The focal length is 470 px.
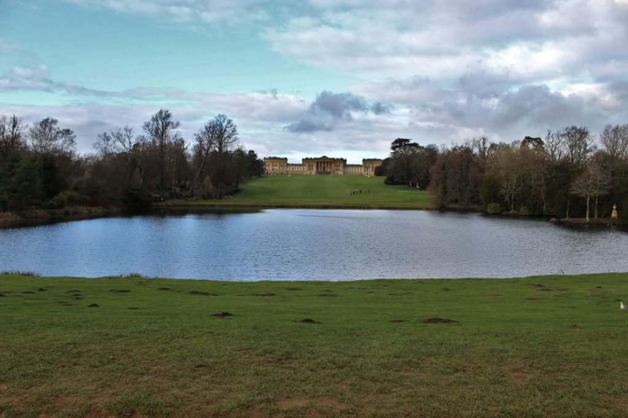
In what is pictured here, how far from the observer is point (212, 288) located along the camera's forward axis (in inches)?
704

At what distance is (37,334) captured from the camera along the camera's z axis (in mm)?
8602

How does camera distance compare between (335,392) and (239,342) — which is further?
(239,342)

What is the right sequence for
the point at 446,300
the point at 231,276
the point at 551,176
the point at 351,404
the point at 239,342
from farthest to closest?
the point at 551,176 > the point at 231,276 > the point at 446,300 > the point at 239,342 > the point at 351,404

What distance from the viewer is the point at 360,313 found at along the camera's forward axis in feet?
39.8

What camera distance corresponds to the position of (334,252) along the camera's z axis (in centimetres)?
3222

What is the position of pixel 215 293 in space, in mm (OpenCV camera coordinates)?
(-3472, 2974, 16750)

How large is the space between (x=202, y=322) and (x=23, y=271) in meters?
18.5

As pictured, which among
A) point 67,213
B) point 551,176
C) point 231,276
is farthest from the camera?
point 551,176

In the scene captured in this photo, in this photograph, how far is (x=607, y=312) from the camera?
1222 cm

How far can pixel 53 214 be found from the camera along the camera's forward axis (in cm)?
6075

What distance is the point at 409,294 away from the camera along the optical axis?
1669 cm

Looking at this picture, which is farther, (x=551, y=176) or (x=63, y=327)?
(x=551, y=176)

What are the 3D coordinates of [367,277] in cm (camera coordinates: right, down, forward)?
(277, 353, 2448)

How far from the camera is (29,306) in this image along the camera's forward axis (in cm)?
1159

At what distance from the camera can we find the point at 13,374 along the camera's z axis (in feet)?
22.1

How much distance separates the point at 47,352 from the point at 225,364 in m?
2.94

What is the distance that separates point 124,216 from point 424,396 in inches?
2487

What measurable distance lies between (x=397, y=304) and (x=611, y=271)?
19.0m

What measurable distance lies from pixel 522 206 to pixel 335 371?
76424mm

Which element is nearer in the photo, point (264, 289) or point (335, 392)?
point (335, 392)

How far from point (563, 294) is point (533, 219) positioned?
5739cm

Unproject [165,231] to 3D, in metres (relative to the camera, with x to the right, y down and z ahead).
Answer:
(-14.02, 2.11, 44.78)
